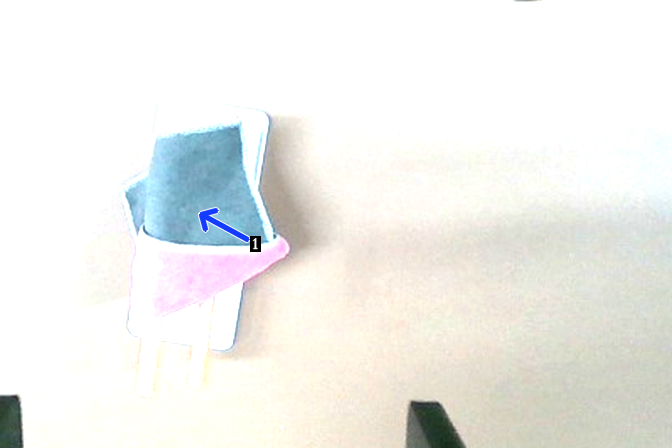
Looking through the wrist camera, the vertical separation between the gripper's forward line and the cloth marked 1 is 12 millimeters up.
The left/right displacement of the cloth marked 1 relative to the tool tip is 35 millimeters left.
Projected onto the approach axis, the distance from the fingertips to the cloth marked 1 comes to 358 millimeters.
